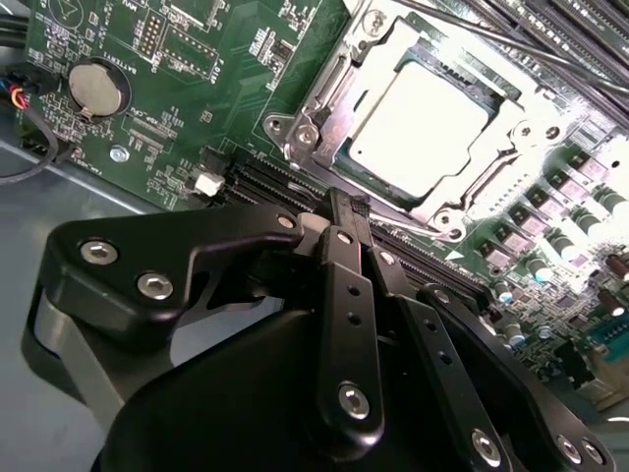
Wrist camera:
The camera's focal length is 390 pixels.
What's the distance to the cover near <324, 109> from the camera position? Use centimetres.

14.7

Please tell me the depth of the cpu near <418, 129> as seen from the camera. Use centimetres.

14.6

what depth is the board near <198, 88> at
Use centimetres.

15.1

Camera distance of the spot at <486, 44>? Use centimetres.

13.5

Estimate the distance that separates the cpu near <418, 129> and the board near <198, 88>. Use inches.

3.4

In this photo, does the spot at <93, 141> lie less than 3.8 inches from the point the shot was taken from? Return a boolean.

False

